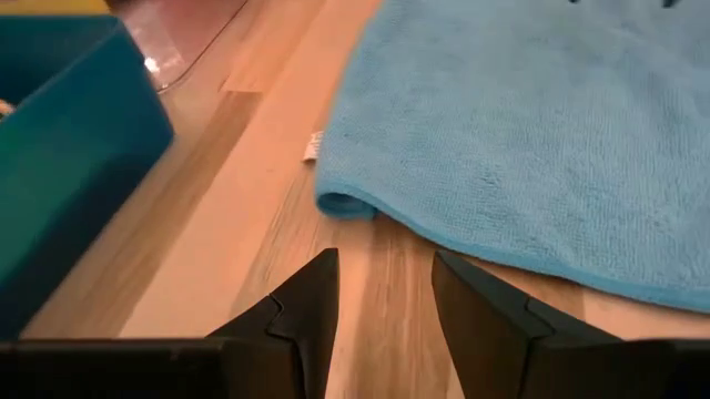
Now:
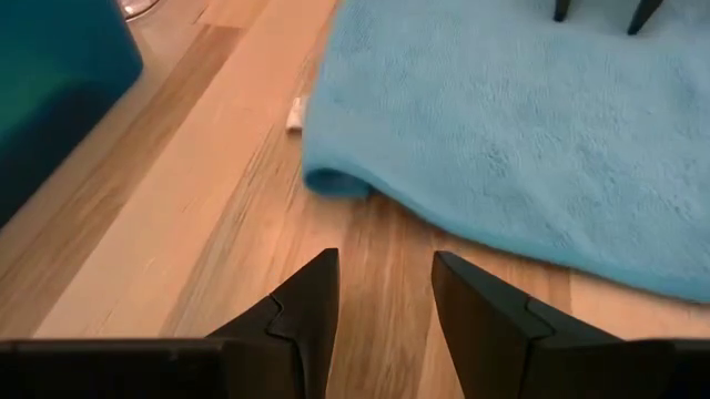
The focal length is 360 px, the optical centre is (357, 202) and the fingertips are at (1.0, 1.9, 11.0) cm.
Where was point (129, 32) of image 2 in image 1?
[160, 104]
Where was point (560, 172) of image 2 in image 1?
[548, 191]
